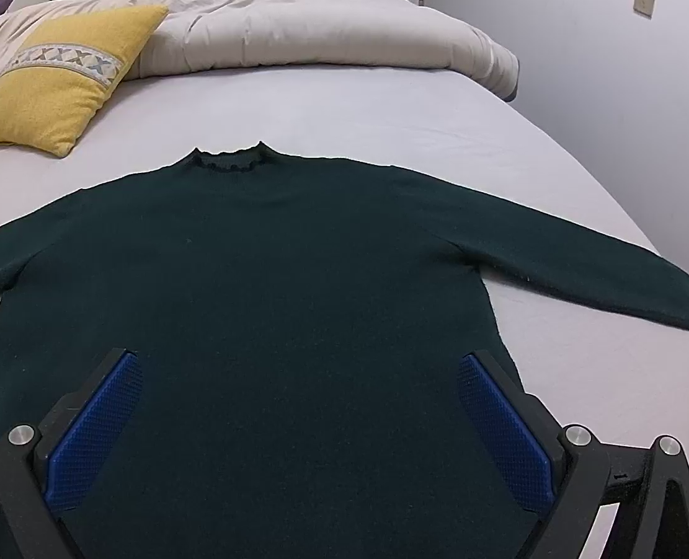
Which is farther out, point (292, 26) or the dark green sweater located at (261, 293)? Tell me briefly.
I'd go with point (292, 26).
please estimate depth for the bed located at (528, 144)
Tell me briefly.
Close to 59.4 cm.
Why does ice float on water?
Ice floats because it is less dense than liquid water.
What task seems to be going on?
The gripper seems to be about to fold a dark green sweater that is laid out flat.
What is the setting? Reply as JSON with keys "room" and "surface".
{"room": "bedroom", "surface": "bed with a pale sheet"}
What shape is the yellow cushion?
Roughly square
